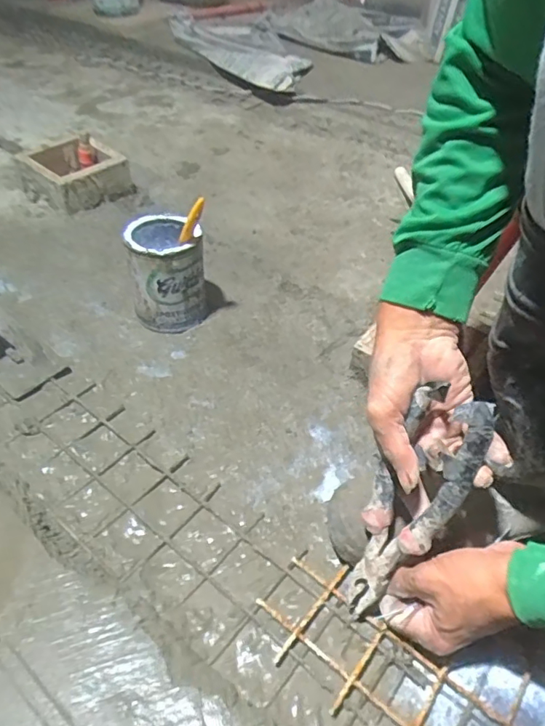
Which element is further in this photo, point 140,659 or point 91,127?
point 91,127

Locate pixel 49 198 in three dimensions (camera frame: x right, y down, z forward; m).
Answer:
(-0.408, -0.301, 0.928)

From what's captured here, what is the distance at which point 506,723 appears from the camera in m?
0.399

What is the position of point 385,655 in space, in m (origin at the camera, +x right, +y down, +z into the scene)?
(0.096, 0.249, 0.428)

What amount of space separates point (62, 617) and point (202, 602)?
0.384ft

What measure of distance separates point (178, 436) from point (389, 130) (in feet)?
3.474

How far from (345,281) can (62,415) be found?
1.588 feet

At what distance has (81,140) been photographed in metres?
0.957

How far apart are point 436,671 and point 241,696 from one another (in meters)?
0.162

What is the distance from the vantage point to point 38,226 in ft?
2.912

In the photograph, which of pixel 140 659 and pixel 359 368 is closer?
pixel 140 659

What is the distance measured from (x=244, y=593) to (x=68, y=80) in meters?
1.486

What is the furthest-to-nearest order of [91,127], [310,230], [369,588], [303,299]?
[91,127], [310,230], [303,299], [369,588]

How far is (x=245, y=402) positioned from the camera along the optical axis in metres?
0.635

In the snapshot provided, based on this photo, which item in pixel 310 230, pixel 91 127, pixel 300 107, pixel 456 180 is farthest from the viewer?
pixel 300 107

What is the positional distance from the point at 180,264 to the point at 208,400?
0.584ft

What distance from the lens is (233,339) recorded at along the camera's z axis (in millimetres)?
720

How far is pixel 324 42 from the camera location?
5.849 ft

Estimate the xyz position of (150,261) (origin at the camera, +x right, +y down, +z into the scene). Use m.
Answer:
(-0.152, -0.127, 0.637)

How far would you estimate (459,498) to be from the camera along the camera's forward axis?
1.235 feet

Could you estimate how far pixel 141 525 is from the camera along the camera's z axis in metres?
0.502

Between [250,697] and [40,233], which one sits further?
[40,233]

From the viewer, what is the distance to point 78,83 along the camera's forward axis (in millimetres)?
1424
